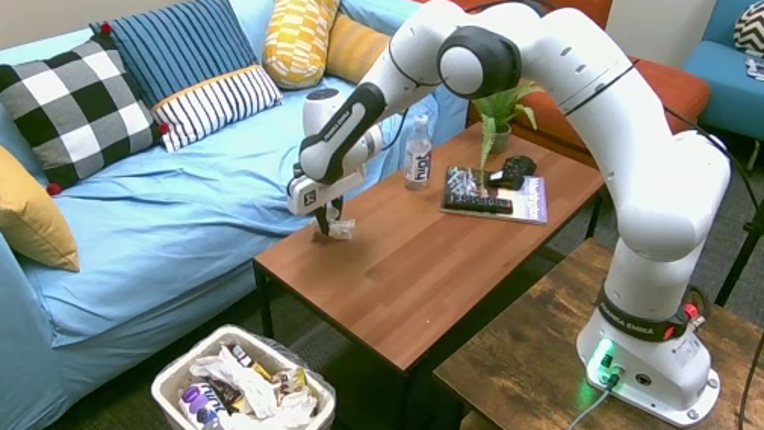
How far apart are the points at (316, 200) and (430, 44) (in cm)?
49.2
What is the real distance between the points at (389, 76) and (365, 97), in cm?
5.3
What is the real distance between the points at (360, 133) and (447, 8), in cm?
25.5
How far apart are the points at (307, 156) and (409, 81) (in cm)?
25.3
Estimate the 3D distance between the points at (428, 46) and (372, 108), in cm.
14.3
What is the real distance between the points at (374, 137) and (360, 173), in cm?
20.4
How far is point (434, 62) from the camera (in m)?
0.938
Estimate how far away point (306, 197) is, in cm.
126.7
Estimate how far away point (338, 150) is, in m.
1.075
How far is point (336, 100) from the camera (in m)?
1.181
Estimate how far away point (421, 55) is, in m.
0.937
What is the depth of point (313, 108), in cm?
117.8
